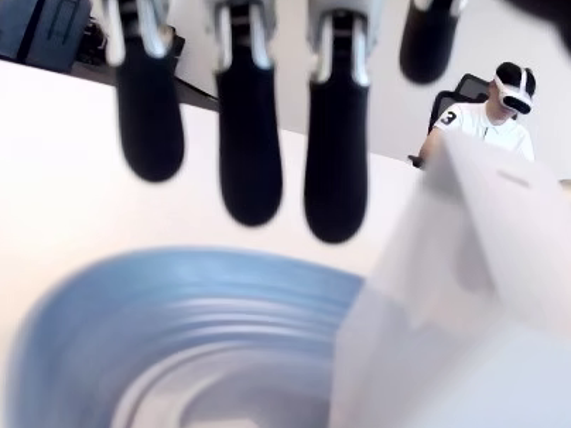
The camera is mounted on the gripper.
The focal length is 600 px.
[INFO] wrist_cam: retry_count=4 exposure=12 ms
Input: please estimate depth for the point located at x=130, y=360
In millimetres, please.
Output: 123 mm, roughly.
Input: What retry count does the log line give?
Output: 4 retries
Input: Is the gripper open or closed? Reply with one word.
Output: Open
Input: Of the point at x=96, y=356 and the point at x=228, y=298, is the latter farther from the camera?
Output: yes
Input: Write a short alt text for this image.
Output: Black-tipped robot fingers hang over a white table with a round blue object and a white object on it, while a person in a headset sits behind.
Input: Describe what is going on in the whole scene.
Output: A robot hand with black fingertips reaches in from the top of the view over a white table. A blurry round blue object and a white, box-like object are close to the camera. In the background, a person in a white shirt and a VR-style headset sits in a black chair.
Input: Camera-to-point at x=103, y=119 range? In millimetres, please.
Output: Maybe 413 mm.
